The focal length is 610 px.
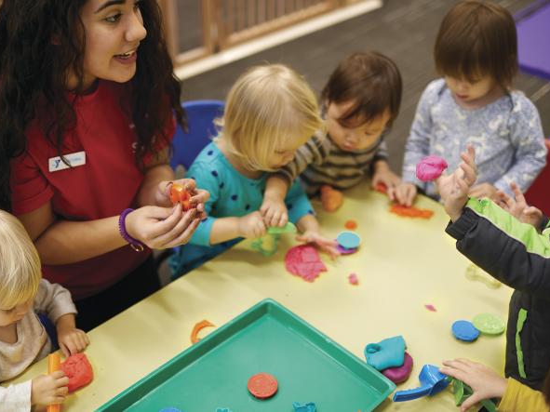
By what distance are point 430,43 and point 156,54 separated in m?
3.16

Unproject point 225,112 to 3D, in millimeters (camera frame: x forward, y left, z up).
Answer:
(1435, 117, 220)

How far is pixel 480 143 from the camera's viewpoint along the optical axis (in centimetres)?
174

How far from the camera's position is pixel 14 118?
1.09m

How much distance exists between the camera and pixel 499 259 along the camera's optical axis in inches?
36.0

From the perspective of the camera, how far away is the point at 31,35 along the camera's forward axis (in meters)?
1.08

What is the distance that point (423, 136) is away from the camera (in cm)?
187

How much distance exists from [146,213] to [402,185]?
0.72 m

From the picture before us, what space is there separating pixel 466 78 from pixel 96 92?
38.0 inches

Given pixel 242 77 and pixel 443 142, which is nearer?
pixel 242 77

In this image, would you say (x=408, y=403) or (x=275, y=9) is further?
(x=275, y=9)

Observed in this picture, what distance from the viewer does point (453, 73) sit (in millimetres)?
1652

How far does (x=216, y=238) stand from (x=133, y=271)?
0.97ft

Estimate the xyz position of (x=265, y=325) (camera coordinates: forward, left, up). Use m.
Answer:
(1.20, 0.02, -0.24)

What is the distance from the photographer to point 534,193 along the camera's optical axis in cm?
182

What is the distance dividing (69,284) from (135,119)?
411mm

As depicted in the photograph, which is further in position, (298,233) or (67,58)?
(298,233)

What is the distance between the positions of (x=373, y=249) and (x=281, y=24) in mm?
3102

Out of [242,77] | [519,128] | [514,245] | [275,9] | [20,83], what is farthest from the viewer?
[275,9]

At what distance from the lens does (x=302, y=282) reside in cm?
132

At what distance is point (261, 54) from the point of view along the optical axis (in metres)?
3.99

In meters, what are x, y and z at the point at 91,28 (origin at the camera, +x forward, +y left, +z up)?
(1.12, 0.34, 0.33)

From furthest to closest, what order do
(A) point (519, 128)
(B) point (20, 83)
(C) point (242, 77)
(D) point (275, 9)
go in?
(D) point (275, 9)
(A) point (519, 128)
(C) point (242, 77)
(B) point (20, 83)
